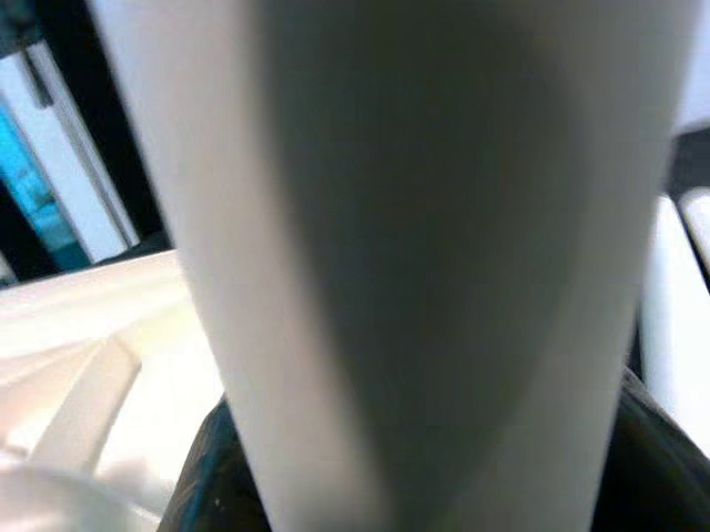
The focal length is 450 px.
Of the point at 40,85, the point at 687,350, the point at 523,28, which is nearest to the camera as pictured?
the point at 523,28

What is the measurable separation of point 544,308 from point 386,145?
0.026 meters

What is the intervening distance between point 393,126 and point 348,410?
0.032 meters

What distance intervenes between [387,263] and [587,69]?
1.03 inches

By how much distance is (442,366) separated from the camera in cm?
5.0

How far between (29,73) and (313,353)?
101.9 cm

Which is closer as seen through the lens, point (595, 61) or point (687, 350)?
point (595, 61)

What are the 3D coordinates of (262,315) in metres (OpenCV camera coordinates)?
(-0.010, 0.006, 0.050)

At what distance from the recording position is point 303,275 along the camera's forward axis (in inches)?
1.84

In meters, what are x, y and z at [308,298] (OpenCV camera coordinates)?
(-0.005, 0.004, 0.048)

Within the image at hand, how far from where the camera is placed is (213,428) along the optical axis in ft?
0.219

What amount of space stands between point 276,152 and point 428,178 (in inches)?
0.58

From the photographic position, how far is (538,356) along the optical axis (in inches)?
2.06

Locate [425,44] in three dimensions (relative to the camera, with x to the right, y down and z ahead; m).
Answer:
(0.006, -0.019, 0.039)

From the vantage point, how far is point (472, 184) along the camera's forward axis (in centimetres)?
4.4

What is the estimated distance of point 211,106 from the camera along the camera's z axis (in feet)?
0.143

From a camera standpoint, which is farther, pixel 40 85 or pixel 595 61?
pixel 40 85

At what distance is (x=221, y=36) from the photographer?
0.129ft

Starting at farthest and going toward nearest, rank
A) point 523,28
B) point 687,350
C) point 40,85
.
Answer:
point 40,85 → point 687,350 → point 523,28

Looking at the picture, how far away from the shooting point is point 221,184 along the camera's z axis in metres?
0.046

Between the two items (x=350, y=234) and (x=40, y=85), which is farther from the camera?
(x=40, y=85)

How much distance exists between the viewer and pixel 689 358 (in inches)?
7.61
